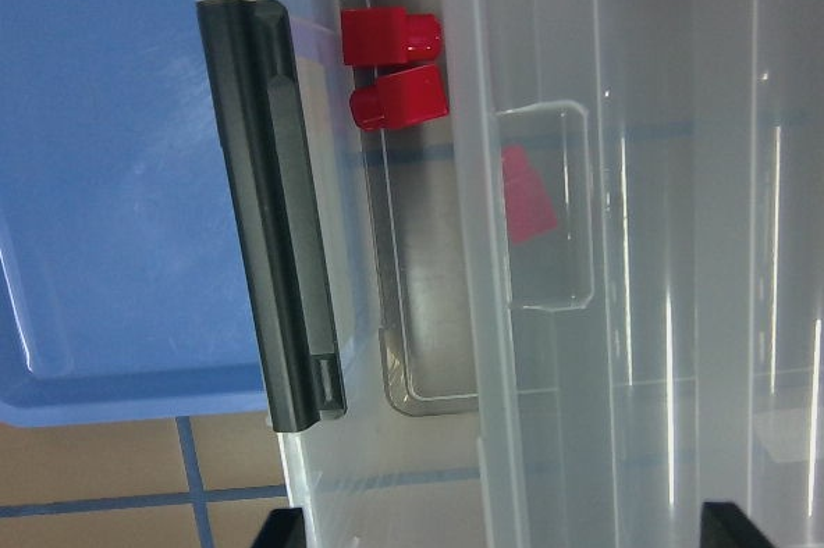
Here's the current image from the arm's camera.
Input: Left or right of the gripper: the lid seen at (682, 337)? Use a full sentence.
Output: Relative to the gripper, the lid seen at (682, 337) is on the right.
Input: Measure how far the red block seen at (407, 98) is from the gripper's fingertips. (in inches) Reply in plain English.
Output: Straight-line range from the fingertips to the red block seen at (407, 98): 11.1 in.
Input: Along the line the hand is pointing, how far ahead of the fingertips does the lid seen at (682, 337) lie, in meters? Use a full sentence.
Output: Only counting the approach direction, the lid seen at (682, 337) is forward of the fingertip plane by 0.302 m.
